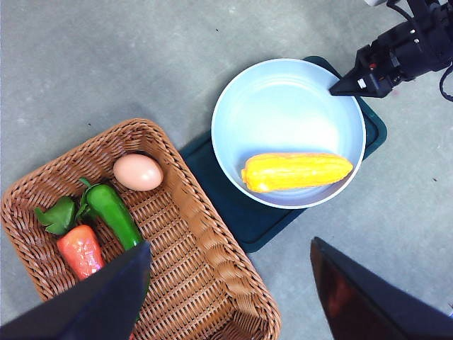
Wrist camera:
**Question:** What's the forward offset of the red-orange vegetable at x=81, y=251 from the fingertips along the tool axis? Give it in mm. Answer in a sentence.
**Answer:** The axial distance from the jaws to the red-orange vegetable at x=81, y=251 is 199 millimeters.

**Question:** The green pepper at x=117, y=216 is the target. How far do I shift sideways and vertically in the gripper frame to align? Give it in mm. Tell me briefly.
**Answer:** Move 134 millimeters left and 110 millimeters down.

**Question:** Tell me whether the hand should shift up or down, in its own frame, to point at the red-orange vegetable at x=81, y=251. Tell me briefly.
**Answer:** It's down in the gripper's frame.

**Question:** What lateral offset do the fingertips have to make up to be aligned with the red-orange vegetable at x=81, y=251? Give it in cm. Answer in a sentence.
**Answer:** Relative to the jaws, the side-to-side position of the red-orange vegetable at x=81, y=251 is 16.7 centimeters left.

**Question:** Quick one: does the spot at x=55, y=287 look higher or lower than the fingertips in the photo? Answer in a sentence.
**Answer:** In the photo, the spot at x=55, y=287 appears lower than the fingertips.

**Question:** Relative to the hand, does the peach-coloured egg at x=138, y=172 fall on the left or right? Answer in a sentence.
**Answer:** Relative to my fingers, the peach-coloured egg at x=138, y=172 is on my left.

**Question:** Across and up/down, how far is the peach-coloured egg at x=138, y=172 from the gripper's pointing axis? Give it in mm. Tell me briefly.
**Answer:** Move 111 millimeters left and 64 millimeters down.

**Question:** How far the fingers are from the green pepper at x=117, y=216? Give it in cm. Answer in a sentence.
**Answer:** Measured from the fingertips, the green pepper at x=117, y=216 is 28.6 centimeters away.

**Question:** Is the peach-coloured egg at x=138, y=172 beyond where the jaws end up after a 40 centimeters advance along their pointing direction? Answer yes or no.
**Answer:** No

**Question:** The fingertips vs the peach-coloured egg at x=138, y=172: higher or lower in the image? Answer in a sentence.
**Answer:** In the image, the fingertips appear lower than the peach-coloured egg at x=138, y=172.

